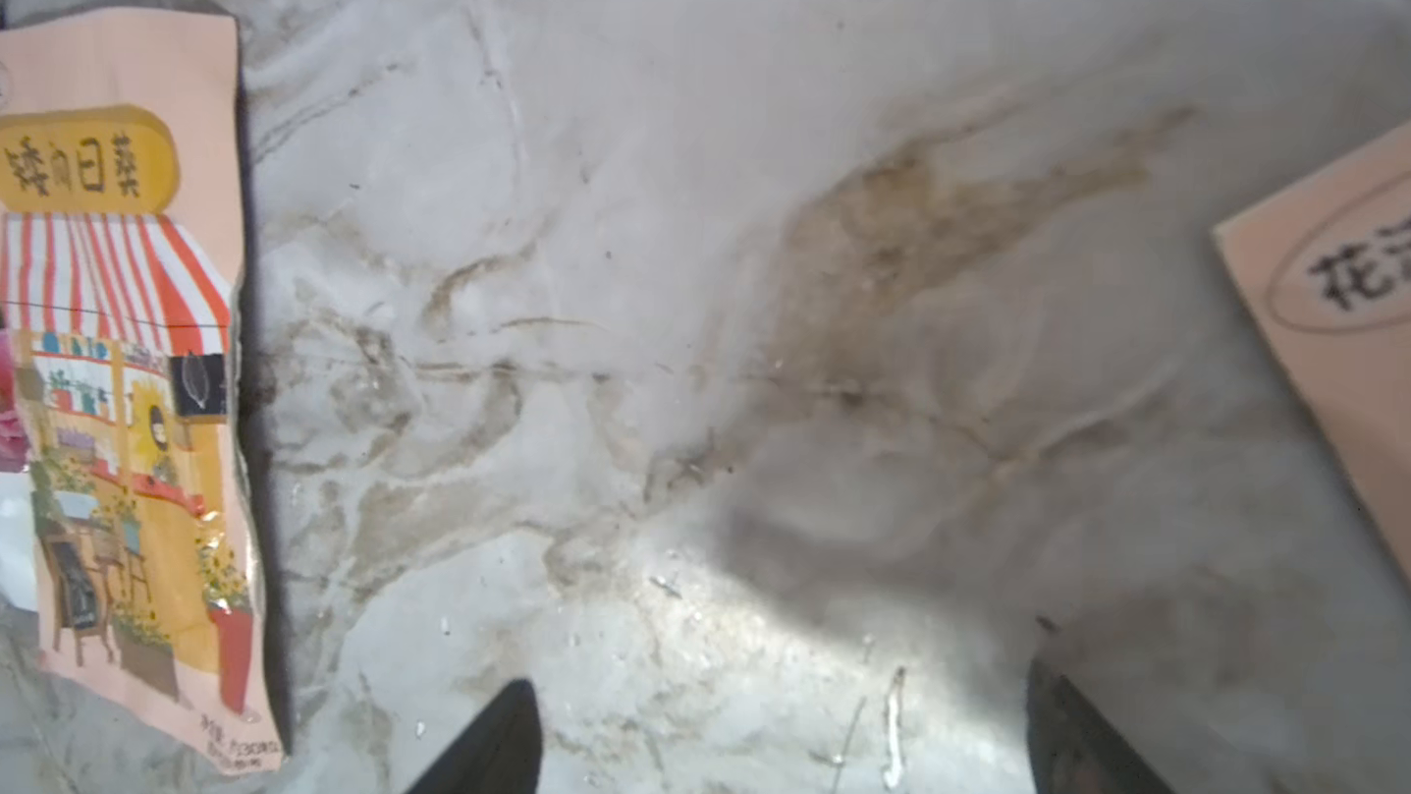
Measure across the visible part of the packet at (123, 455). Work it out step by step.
True span ≈ 17.5 cm
Edges: (95, 12), (140, 718)
Span in the image = √((140 − 95)² + (718 − 12)²) = 707 px
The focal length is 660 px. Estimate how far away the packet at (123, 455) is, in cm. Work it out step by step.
Depth = focal length × true span ÷ span in the image = 660 × 17.5 ÷ 707 = 16.3 cm
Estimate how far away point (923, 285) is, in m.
0.096
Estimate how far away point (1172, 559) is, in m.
0.088
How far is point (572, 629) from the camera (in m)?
0.127
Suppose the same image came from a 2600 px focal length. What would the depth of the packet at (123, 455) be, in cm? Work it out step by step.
Depth = focal length × true span ÷ span in the image = 2600 × 17.5 ÷ 707 = 64.4 cm
